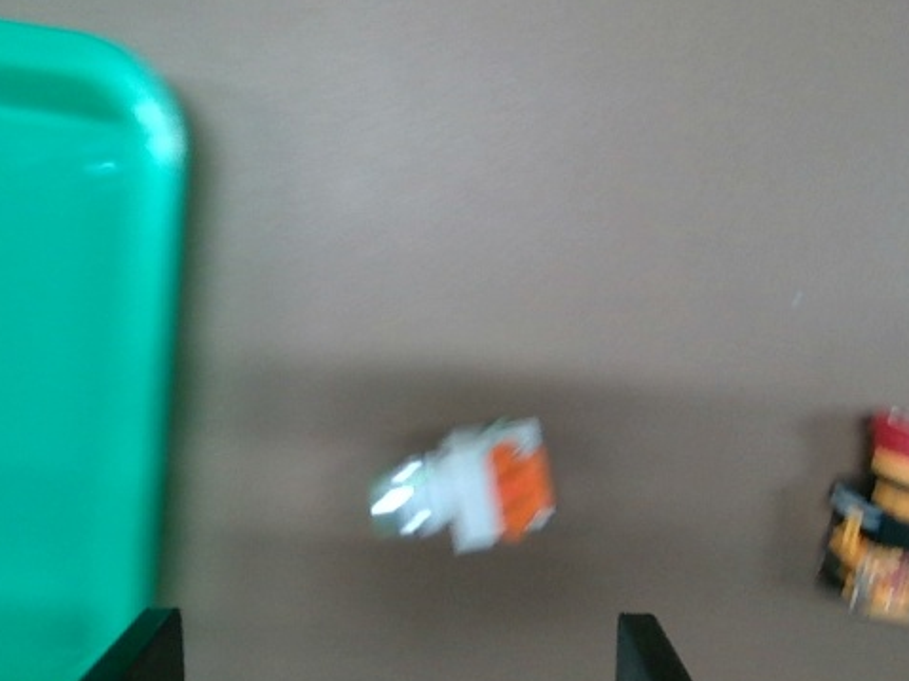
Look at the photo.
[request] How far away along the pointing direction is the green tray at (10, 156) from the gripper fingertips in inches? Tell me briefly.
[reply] Approx. 4.6 inches.
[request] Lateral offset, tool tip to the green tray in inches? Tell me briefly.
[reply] Close to 6.0 inches left.
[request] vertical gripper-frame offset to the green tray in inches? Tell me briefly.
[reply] Roughly 4.9 inches up.
